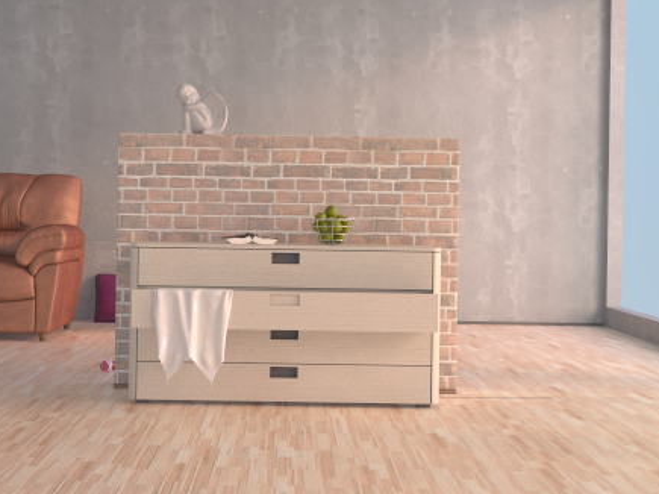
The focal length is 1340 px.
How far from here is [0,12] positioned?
910 cm

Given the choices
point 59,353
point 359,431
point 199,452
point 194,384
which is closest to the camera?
point 199,452

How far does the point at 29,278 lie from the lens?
7411 millimetres

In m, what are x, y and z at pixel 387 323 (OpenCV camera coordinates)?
(0.21, 0.28, 4.91)

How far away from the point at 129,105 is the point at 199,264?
14.1ft

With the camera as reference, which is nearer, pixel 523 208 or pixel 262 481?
pixel 262 481

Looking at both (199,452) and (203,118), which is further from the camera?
(203,118)

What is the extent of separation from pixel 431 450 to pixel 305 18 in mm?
5440

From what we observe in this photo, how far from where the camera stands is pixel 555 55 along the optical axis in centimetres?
924

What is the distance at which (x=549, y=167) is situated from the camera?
9.25 m

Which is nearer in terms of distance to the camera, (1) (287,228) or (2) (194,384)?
(2) (194,384)

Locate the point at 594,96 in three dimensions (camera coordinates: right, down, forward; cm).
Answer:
(181, -103, 925)

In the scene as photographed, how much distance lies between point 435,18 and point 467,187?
3.85 feet

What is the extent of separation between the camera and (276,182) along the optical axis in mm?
5548

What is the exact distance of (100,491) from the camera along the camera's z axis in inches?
138

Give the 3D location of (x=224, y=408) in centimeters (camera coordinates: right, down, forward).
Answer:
(-39, 60, 504)

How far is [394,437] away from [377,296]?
630mm

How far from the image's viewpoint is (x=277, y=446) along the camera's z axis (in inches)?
167

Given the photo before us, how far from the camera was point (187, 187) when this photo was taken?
218 inches

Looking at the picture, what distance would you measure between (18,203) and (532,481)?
5.07 m

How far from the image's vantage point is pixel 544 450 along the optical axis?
4263 mm

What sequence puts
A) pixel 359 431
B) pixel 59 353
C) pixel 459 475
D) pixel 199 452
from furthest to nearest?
pixel 59 353 → pixel 359 431 → pixel 199 452 → pixel 459 475

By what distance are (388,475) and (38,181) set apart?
4.92m
